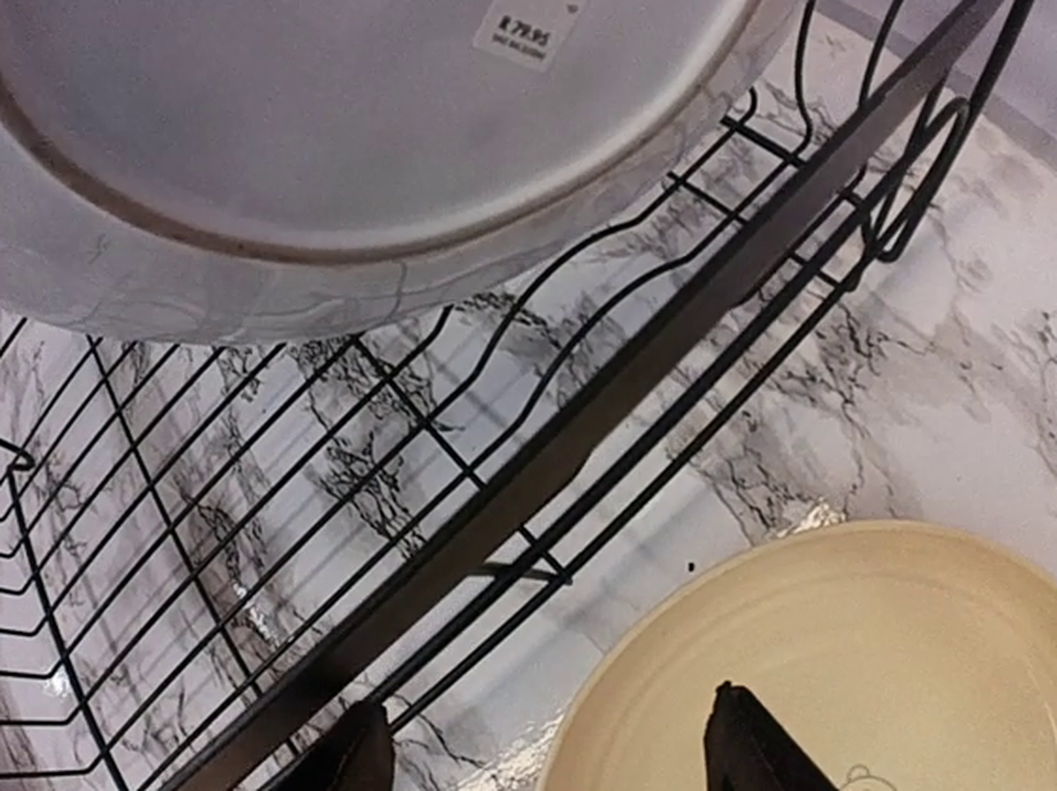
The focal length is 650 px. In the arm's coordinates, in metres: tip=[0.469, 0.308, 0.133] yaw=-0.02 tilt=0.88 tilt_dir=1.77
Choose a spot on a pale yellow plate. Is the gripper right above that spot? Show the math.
Pale yellow plate: pixel (924, 661)
Going straight down, the gripper lands at: (625, 689)
Error right in the image ≈ 0.097 m
Error up in the image ≈ 0.000 m
Image right, in the arm's axes = (cos(yaw), sin(yaw)) = (cos(-0.02), sin(-0.02)) = (1.000, -0.020)
Image up, in the arm's axes = (-sin(yaw), cos(yaw)) = (0.020, 1.000)
Move = error right × image right + error up × image up = 0.097 × (1.000, -0.020) + 0.000 × (0.020, 1.000) = (0.097, -0.002) m
Goal = tip + move = (0.469, 0.308) + (0.097, -0.002) = (0.566, 0.306) m
Distance to move = √(0.097² + (-0.002)²) = 0.097 m
Lined up (within 0.02 m)? 0.097 ≥ 0.02, so no
